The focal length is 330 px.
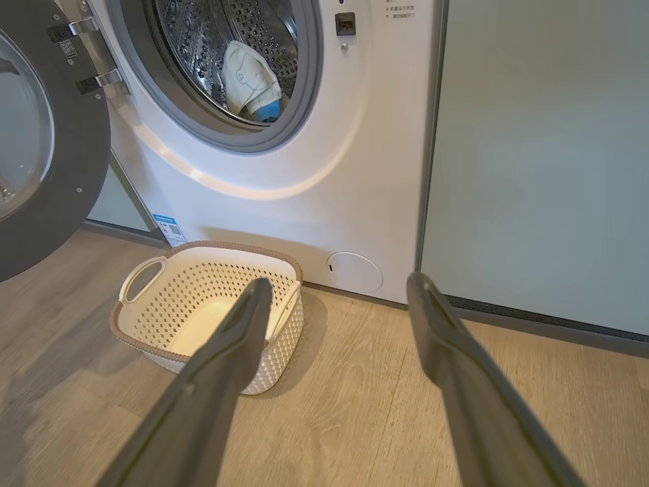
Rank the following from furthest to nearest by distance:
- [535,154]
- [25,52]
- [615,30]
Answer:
[25,52]
[535,154]
[615,30]

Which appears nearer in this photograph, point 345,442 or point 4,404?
point 345,442

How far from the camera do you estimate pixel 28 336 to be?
755 mm

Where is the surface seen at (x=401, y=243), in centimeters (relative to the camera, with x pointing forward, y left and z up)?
(52.9, -12.4, 0.0)

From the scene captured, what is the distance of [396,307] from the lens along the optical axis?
66.8 centimetres

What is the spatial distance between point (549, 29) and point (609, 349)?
1.797 ft

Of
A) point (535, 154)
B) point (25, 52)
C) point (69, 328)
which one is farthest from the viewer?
point (69, 328)

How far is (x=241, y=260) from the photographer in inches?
25.89

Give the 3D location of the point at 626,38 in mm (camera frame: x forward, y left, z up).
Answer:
(263, -264, 180)

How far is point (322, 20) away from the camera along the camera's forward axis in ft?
1.23

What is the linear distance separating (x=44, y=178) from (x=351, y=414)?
23.16 inches

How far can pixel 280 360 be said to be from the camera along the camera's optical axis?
1.784 feet

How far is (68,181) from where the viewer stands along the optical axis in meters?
0.52

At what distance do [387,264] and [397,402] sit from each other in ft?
0.74

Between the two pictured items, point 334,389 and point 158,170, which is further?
point 158,170

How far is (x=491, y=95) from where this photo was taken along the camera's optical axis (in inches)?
13.34

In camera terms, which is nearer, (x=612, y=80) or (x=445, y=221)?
(x=612, y=80)

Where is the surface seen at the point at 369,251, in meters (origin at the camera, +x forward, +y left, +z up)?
(0.571, -0.078, -0.015)

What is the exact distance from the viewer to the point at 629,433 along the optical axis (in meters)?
0.45

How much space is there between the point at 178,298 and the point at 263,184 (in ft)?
0.99

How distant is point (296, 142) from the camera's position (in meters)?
0.50

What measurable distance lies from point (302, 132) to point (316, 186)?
0.08m

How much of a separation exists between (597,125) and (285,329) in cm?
47.5
